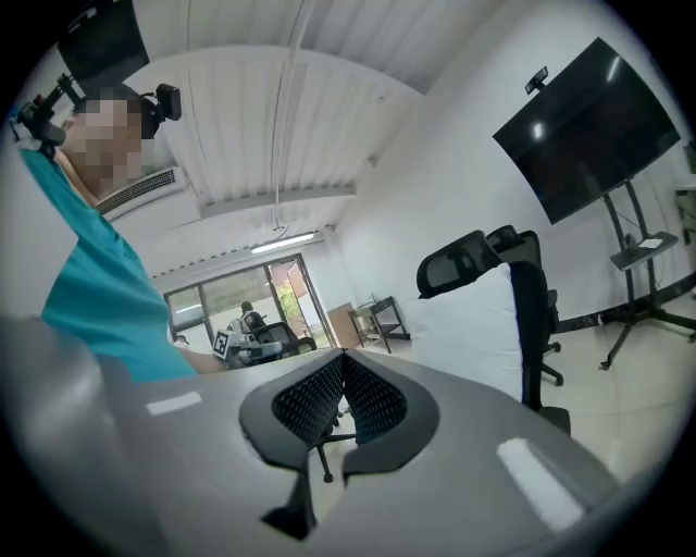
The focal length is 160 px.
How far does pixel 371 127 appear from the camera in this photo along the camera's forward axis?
1685 millimetres

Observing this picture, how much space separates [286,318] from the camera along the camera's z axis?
366.6 cm

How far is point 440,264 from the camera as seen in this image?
1.929 ft

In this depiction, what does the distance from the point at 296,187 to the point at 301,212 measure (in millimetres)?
692

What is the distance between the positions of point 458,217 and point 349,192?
1922 millimetres

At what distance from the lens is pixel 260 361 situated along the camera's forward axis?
33.0 cm

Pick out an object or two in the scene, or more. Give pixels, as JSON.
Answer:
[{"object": "cushion", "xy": [470, 323]}]

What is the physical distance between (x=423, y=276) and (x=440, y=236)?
4.662 ft

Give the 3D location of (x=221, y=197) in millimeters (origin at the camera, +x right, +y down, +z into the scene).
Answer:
(-1711, -1047, 1771)

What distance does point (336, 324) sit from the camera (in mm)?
3607

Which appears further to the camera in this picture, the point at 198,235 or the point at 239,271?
the point at 239,271

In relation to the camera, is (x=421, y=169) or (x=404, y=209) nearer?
(x=421, y=169)

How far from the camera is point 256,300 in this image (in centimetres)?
350.8

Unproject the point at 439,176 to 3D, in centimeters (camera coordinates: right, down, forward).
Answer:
(100.0, -107.5, 150.7)

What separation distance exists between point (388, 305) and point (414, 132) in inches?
100.49

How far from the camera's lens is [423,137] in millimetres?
1460

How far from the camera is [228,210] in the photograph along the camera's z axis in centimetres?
188.9

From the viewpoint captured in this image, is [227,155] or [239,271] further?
[239,271]
